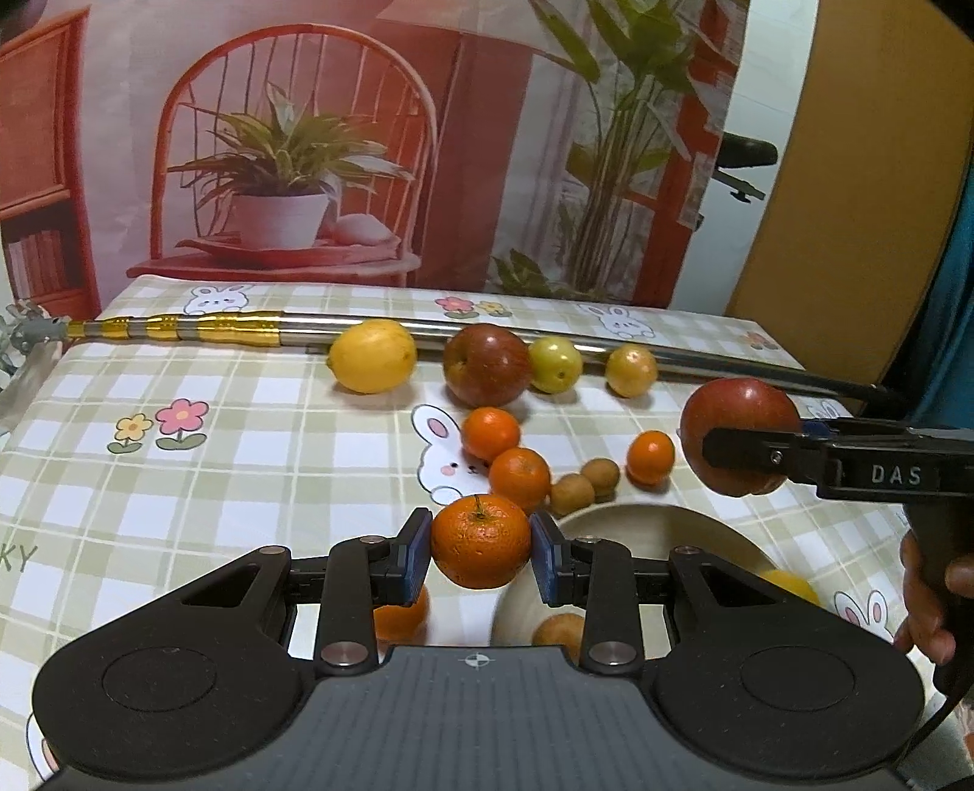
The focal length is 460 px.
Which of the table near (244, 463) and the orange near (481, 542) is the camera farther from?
Looking at the table near (244, 463) and the orange near (481, 542), the one further back is the table.
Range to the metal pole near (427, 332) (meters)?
Measured from the camera, the metal pole near (427, 332) is 0.374 m away.
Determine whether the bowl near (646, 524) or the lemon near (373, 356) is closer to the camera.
From the camera's viewpoint, the closer of the bowl near (646, 524) and the lemon near (373, 356) is the bowl.
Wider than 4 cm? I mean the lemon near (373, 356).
yep
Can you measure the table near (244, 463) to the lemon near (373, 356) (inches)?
The real-world distance between the table near (244, 463) and the lemon near (373, 356) is approximately 4.4 in.
